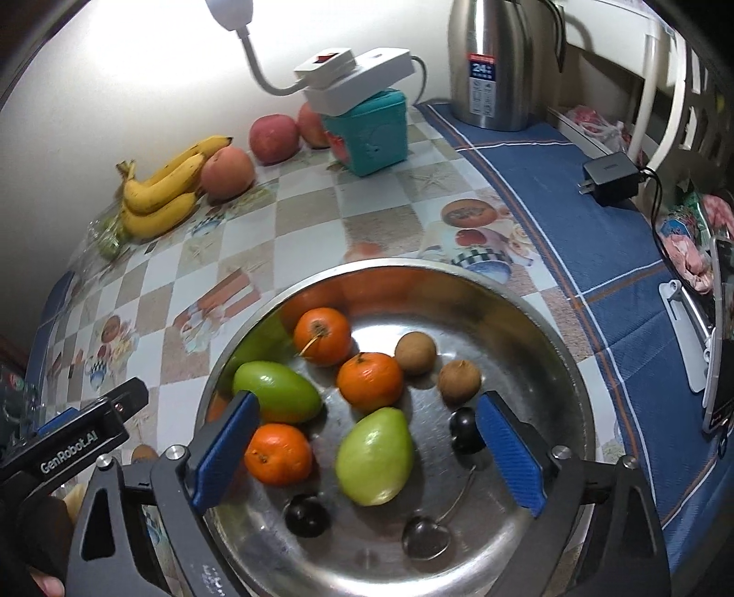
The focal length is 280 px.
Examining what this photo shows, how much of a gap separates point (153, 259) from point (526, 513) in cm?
46.1

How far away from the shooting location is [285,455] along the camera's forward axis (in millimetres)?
134

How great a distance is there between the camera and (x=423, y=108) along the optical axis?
0.363 metres

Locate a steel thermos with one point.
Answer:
[491,64]

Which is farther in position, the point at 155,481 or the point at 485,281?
the point at 485,281

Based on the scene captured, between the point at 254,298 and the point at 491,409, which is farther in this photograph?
the point at 254,298

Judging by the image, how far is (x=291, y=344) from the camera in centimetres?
19.0

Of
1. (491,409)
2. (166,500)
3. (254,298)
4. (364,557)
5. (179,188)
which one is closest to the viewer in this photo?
(166,500)

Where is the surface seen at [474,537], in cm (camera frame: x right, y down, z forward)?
(6.4, 13.0, 11.8)

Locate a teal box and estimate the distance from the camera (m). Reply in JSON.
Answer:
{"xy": [372, 133], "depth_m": 0.239}

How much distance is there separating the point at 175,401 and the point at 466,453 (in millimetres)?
228

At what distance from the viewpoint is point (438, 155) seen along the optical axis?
0.285 metres

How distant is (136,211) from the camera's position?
11.81 inches

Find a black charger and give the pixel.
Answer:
(610, 177)

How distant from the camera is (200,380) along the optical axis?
0.200m

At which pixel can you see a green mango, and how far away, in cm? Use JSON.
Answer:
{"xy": [280, 391], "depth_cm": 15.3}

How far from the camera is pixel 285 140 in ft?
1.029

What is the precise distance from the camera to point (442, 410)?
0.528ft

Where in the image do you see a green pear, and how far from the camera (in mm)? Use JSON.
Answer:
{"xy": [376, 455], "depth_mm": 124}

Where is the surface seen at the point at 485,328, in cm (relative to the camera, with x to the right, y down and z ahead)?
(7.6, 0.8, 16.8)

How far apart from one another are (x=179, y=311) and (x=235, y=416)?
211mm

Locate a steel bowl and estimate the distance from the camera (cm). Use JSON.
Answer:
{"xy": [528, 312], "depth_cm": 14.5}

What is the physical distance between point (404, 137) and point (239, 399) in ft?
0.970
